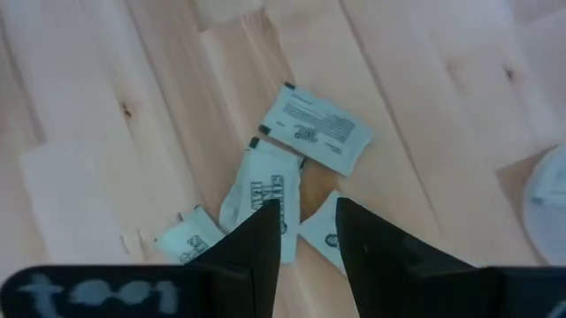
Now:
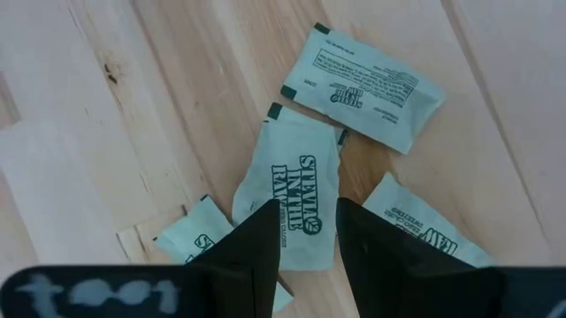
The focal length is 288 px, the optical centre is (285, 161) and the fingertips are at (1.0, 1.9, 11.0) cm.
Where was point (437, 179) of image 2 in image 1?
[369, 194]
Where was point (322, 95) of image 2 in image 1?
[288, 133]
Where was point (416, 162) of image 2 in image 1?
[355, 182]
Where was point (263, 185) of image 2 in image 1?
[244, 197]
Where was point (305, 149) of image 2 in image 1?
[276, 171]
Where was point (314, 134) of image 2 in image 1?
[282, 160]
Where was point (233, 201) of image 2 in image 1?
[221, 210]
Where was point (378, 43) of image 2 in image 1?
[328, 97]
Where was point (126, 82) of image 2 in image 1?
[139, 116]
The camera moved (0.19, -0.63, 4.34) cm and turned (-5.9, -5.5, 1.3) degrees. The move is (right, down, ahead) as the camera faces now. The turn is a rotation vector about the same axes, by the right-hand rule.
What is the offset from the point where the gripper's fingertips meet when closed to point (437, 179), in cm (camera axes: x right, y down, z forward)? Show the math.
In image 1: (369, 194)
Lens distortion: small
Without the rotation = (369, 194) rotated by (5.9, 5.5, -1.3) degrees = (400, 163)
Disparity in x = 400 - 437 = -37 px
Pixels from centre = 400 - 285 = 115 px
Depth = (focal length * move right - pixels from centre * move ahead) / disparity = (288 * 0.19 - 115 * 4.34) / (-37) = (54.72 - 499.1) / (-37) = -444.38 / (-37) = 12.0 cm
Right of the camera = (x - centre x) * depth / focal length = (437 - 285) * 12.0 / 288 = 6.3 cm
Down from the camera = (y - centre y) * depth / focal length = (179 - 161) * 12.0 / 288 = 0.8 cm
From the fingertips = (right, down, depth) - fingertips = (6.3, 0.8, 12.0) - (1.0, 1.9, 11.0) = (5.3, -1.1, 1.0) cm
Would closing now pinch that exact spot? no
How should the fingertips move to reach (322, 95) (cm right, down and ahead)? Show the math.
In image 1: (288, 133)
Lens distortion: small
Without the rotation = (288, 133) rotated by (5.9, 5.5, -1.3) degrees = (315, 102)
Disparity in x = 315 - 322 = -7 px, too small to triangulate
Depth by eye ≈ 11.8 cm
Right of the camera = (x - centre x) * depth / focal length = (322 - 285) * 11.8 / 288 = 1.5 cm
Down from the camera = (y - centre y) * depth / focal length = (95 - 161) * 11.8 / 288 = -2.7 cm
From the fingertips = (right, down, depth) - fingertips = (1.5, -2.7, 11.8) - (1.0, 1.9, 11.0) = (0.5, -4.6, 0.8) cm
Would closing now pinch that exact spot? no
